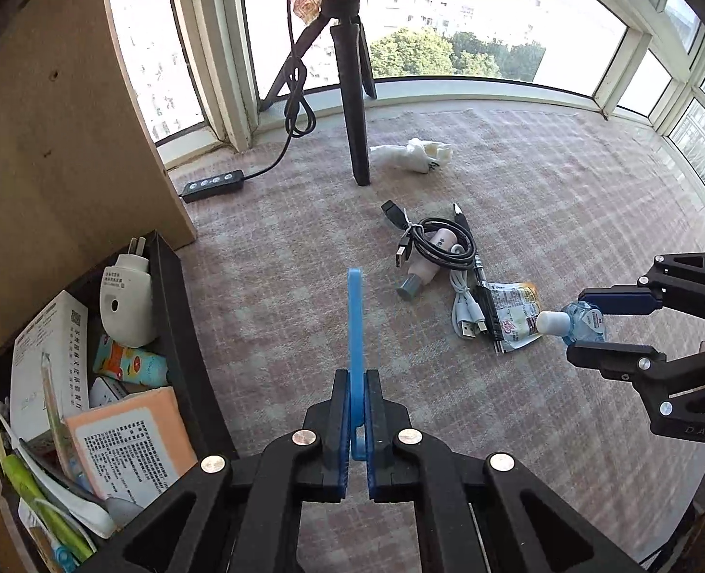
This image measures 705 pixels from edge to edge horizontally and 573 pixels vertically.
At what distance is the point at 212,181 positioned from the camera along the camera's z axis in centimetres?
26.7

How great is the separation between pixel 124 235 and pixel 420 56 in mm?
441

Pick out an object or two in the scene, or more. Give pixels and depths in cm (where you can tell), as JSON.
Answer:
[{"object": "blue phone stand", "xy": [355, 321], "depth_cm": 12.0}, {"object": "black box", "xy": [180, 321], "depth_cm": 18.9}, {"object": "tripod leg", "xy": [355, 113], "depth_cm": 23.2}, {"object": "crumpled white bag", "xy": [412, 155], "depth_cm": 27.6}, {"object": "power strip", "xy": [213, 184], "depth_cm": 26.6}, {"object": "wooden panel", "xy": [64, 142]}]

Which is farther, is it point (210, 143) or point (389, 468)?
point (210, 143)

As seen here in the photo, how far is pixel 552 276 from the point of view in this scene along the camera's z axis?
0.250 metres

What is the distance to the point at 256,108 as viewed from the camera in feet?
0.951

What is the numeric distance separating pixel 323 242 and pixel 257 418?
153mm

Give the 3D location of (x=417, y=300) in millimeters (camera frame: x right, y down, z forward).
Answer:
(52, 11, 233)

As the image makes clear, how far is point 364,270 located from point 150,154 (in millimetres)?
200

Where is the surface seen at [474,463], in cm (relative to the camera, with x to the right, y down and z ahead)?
(3.4, 4.8, 6.6)

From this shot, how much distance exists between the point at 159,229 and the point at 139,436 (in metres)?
0.176

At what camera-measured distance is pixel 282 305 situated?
0.746 ft

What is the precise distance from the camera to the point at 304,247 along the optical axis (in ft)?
0.824

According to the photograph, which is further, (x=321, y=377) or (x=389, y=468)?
(x=321, y=377)

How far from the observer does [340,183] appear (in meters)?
0.286

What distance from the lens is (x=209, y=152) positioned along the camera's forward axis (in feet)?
1.001

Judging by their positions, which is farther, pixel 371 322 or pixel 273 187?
pixel 273 187

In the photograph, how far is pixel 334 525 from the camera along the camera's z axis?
15.7cm
